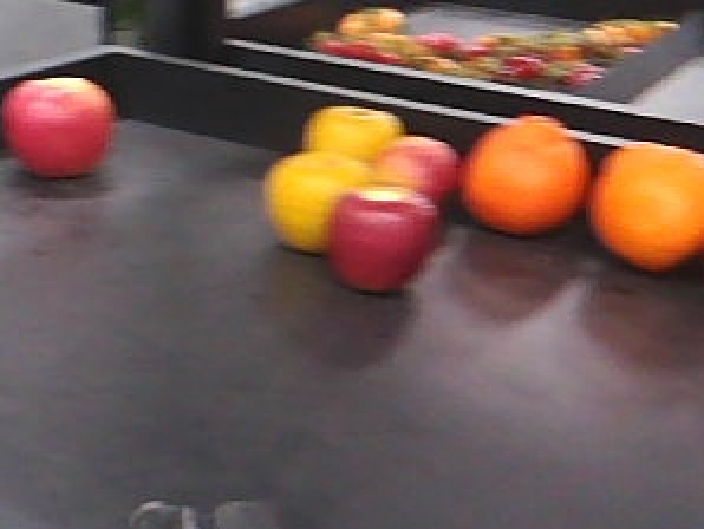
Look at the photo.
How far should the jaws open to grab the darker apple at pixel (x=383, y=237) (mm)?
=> 76 millimetres
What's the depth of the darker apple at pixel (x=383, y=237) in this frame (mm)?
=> 822 millimetres
